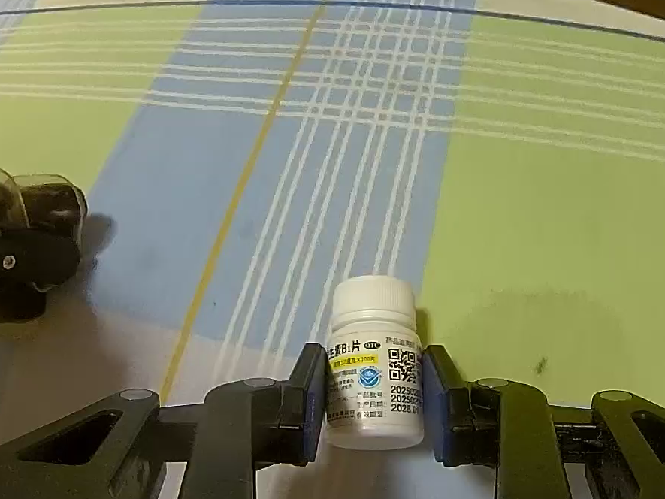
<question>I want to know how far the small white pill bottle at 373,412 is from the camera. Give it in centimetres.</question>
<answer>Around 11.9 cm.</answer>
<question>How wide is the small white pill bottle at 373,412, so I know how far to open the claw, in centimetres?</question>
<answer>It's about 2.1 cm across.</answer>
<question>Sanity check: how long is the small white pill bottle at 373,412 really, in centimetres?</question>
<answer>Looks like 4.2 cm.</answer>
